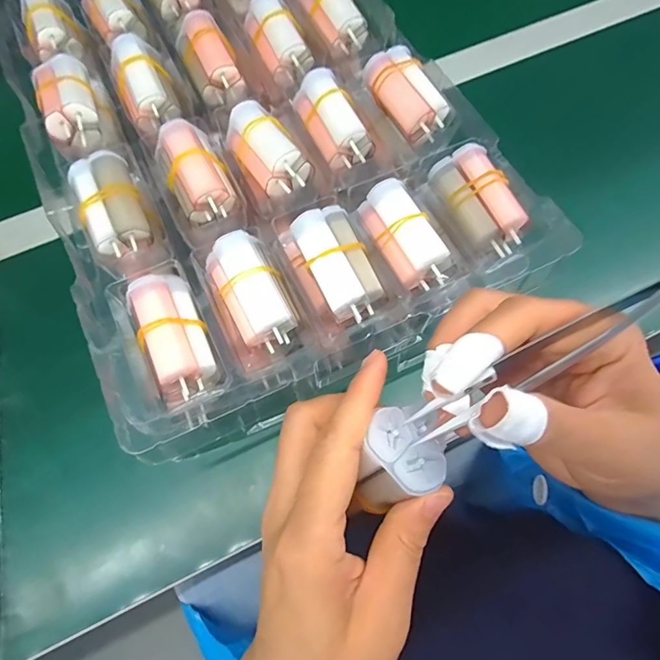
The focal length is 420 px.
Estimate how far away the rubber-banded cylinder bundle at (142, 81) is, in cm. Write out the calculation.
Endpoints: (112, 42), (155, 141)
Actual span ≈ 7.6 cm
Span in the image = sqrt((155 - 112)^2 + (141 - 42)^2) = 108 px
Depth = focal length * actual span / span in the image = 420 * 7.6 / 108 = 29.6 cm
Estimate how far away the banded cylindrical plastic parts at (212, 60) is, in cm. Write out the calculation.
Endpoints: (186, 13), (234, 105)
Actual span ≈ 7.4 cm
Span in the image = sqrt((234 - 186)^2 + (105 - 13)^2) = 104 px
Depth = focal length * actual span / span in the image = 420 * 7.4 / 104 = 29.9 cm
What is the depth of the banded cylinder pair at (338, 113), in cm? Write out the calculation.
Endpoints: (307, 72), (363, 164)
Actual span ≈ 7.2 cm
Span in the image = sqrt((363 - 307)^2 + (164 - 72)^2) = 108 px
Depth = focal length * actual span / span in the image = 420 * 7.2 / 108 = 28.0 cm
